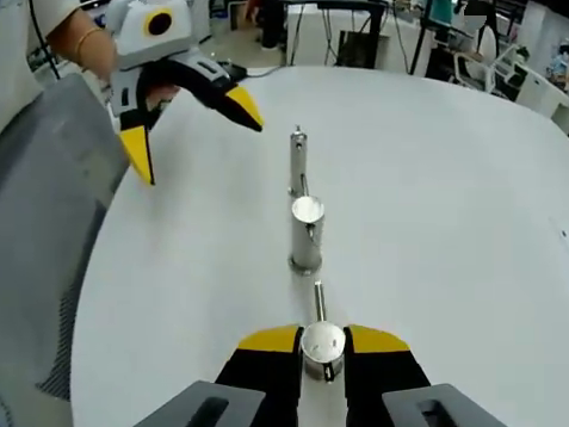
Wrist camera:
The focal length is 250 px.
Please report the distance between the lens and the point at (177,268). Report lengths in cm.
19 centimetres

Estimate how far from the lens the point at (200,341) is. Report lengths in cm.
16 centimetres

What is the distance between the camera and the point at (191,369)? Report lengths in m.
0.14 metres

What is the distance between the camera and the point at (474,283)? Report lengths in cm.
17 centimetres

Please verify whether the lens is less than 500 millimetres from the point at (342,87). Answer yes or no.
yes

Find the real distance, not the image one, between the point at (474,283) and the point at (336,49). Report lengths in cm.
206 centimetres

